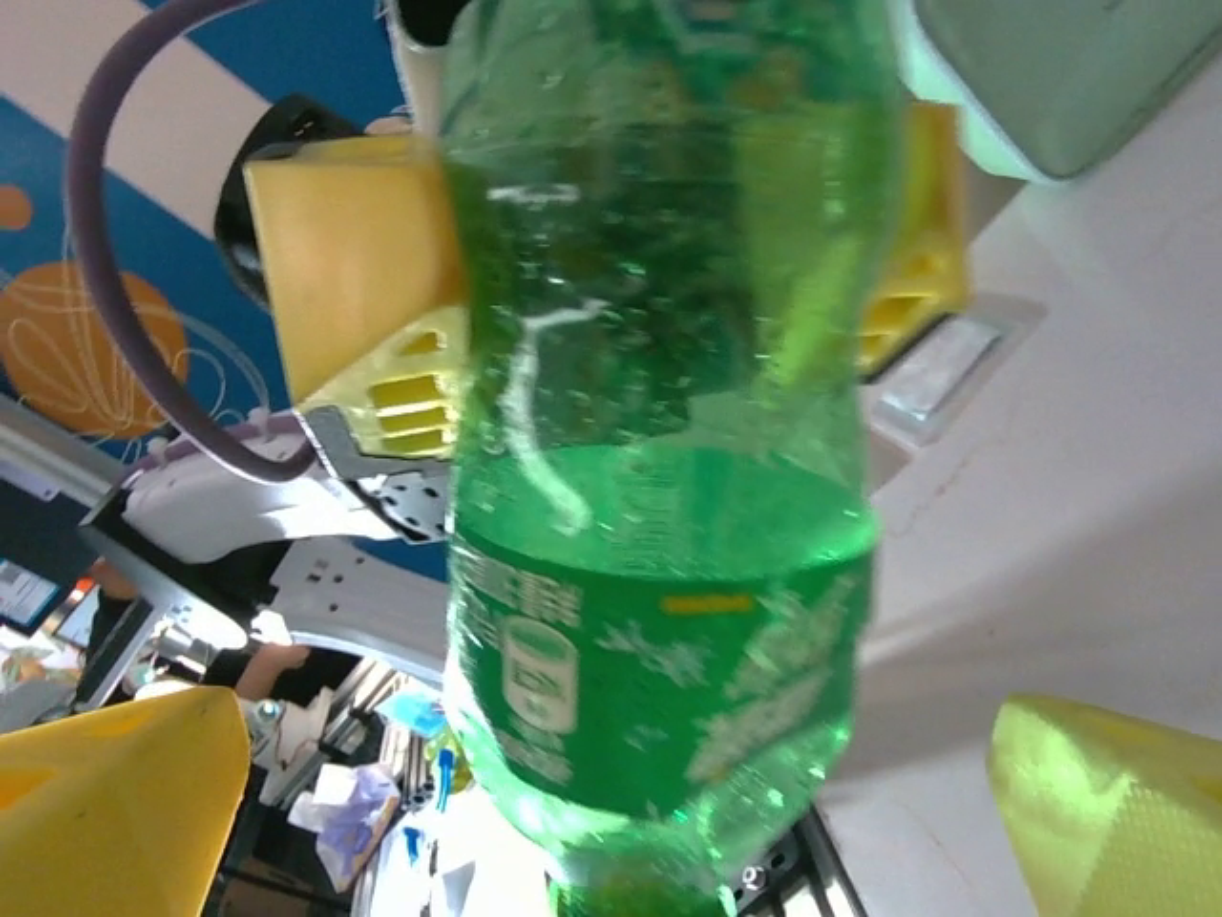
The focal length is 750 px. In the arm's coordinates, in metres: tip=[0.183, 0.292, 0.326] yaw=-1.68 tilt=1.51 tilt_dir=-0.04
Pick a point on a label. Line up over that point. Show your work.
Label: pixel (625, 692)
Going straight down, the gripper lands at: (618, 726)
Error right in the image ~ 0.006 m
Error up in the image ~ -0.002 m
Image right, in the arm's axes = (cos(yaw), sin(yaw)) = (cos(-1.68), sin(-1.68)) = (-0.109, -0.994)
Image up, in the arm's axes = (-sin(yaw), cos(yaw)) = (0.994, -0.109)
Move = error right * image right + error up * image up = 0.006 * (-0.109, -0.994) + (-0.002) * (0.994, -0.109) = (-0.003, -0.006) m
New position = tip + move = (0.183, 0.292) + (-0.003, -0.006) = (0.180, 0.286) m
Distance to move = sqrt((-0.003)**2 + (-0.006)**2) = 0.007 m
Lined up to begin with (within 0.02 m)? 0.007 < 0.02, so yes
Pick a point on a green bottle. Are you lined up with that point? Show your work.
Green bottle: pixel (673, 170)
Going straight down, the gripper lands at: (618, 726)
Error right in the image ~ 0.050 m
Error up in the image ~ 0.023 m
Image right, in the arm's axes = (cos(yaw), sin(yaw)) = (cos(-1.68), sin(-1.68)) = (-0.109, -0.994)
Image up, in the arm's axes = (-sin(yaw), cos(yaw)) = (0.994, -0.109)
Move = error right * image right + error up * image up = 0.050 * (-0.109, -0.994) + 0.023 * (0.994, -0.109) = (0.017, -0.052) m
New position = tip + move = (0.183, 0.292) + (0.017, -0.052) = (0.200, 0.240) m
Distance to move = sqrt(0.017**2 + (-0.052)**2) = 0.055 m
Lined up (within 0.02 m)? 0.055 >= 0.02, so no
